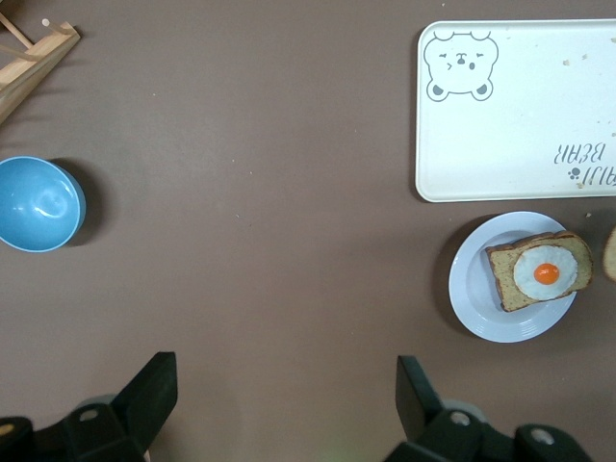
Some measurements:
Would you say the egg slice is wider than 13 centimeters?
No.
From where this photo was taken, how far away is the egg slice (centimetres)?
57.4 centimeters.
